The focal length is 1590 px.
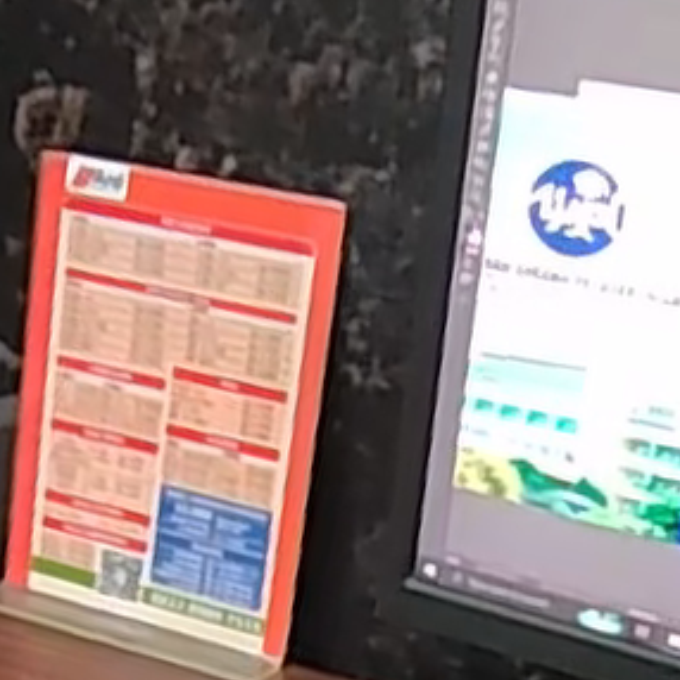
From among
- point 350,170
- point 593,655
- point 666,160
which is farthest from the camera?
point 350,170

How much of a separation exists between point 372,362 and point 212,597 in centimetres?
13.5

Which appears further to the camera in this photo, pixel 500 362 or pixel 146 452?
pixel 146 452

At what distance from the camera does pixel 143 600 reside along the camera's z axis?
74.7 centimetres

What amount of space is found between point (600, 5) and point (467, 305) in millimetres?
112

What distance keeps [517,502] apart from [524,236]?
9.8cm

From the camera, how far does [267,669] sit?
72.1 centimetres

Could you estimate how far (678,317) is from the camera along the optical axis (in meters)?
0.536

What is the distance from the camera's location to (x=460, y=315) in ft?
1.873

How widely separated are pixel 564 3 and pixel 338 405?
0.787 feet

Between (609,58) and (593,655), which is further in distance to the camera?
(593,655)

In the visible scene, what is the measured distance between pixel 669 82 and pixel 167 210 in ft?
0.892

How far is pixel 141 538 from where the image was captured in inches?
29.47

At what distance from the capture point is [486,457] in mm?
579

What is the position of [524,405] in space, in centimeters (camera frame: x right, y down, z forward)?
(6.6, 2.4, 56.9)

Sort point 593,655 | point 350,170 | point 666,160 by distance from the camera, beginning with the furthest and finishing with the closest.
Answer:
1. point 350,170
2. point 593,655
3. point 666,160

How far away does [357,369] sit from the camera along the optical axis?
709 millimetres

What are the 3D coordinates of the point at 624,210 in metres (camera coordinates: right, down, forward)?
(0.095, -0.043, 0.539)

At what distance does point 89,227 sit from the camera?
0.736 meters

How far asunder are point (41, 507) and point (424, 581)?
0.238 meters

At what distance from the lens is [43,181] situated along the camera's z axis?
29.18 inches

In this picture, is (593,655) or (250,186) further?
(250,186)

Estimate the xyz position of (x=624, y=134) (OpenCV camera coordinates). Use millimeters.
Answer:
(94, -68, 533)
